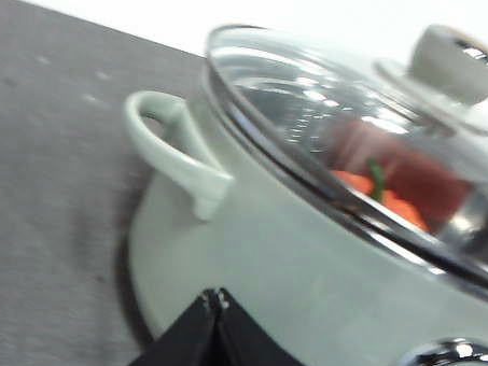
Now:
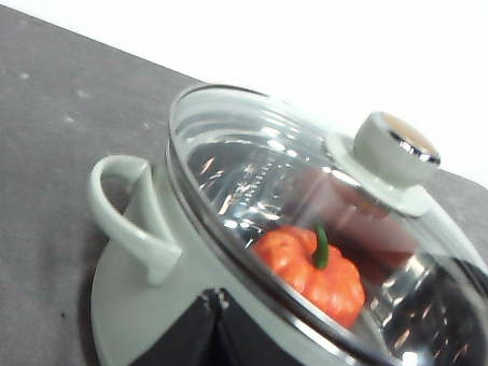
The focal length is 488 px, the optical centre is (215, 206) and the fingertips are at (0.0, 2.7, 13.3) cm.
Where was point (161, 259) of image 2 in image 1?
[210, 188]
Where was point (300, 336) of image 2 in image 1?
[379, 250]
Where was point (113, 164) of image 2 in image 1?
[149, 100]
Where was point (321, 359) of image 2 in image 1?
[404, 271]
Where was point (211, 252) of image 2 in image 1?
[269, 173]
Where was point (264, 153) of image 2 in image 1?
[301, 104]
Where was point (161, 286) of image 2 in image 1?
[210, 221]
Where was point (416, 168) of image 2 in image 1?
[485, 76]
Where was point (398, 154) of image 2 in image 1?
[465, 62]
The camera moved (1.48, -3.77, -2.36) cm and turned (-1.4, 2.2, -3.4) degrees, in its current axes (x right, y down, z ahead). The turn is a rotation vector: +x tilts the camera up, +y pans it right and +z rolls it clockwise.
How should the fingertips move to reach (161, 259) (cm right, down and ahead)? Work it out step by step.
Match in image 1: (210, 188)
Lens distortion: small
Without the rotation = (210, 188) rotated by (1.4, -2.2, 3.4) degrees = (193, 175)
Shift in y = 175 - 259 = -84 px
Pixels from centre = 175 - 206 = -31 px
Depth = (focal length * move down - pixels from centre * move ahead) / shift = (488 * (-3.77) - (-31) * (-2.36)) / (-84) = (-1839.76 - 73.16) / (-84) = -1912.92 / (-84) = 22.8 cm
Right of the camera = (x - centre x) * depth / focal length = (161 - 215) * 22.8 / 488 = -2.5 cm
Down from the camera = (y - centre y) * depth / focal length = (259 - 206) * 22.8 / 488 = 2.5 cm
From the fingertips = (right, down, depth) - fingertips = (-2.5, 2.5, 22.8) - (0.0, 2.7, 13.3) = (-2.5, -0.2, 9.5) cm
Is that point where the fingertips would close? no
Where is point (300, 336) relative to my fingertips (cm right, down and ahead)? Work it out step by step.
Match in image 1: (379, 250)
Lens distortion: small
Without the rotation = (379, 250) rotated by (1.4, -2.2, 3.4) degrees = (356, 247)
Shift in y = 247 - 336 = -89 px
Pixels from centre = 247 - 206 = 41 px
Depth = (focal length * move down - pixels from centre * move ahead) / shift = (488 * (-3.77) - 41 * (-2.36)) / (-89) = (-1839.76 - (-96.76)) / (-89) = -1743 / (-89) = 19.6 cm
Right of the camera = (x - centre x) * depth / focal length = (300 - 215) * 19.6 / 488 = 3.4 cm
Down from the camera = (y - centre y) * depth / focal length = (336 - 206) * 19.6 / 488 = 5.2 cm
From the fingertips = (right, down, depth) - fingertips = (3.4, 5.2, 19.6) - (0.0, 2.7, 13.3) = (3.4, 2.5, 6.3) cm
Is that point where the fingertips would close? no
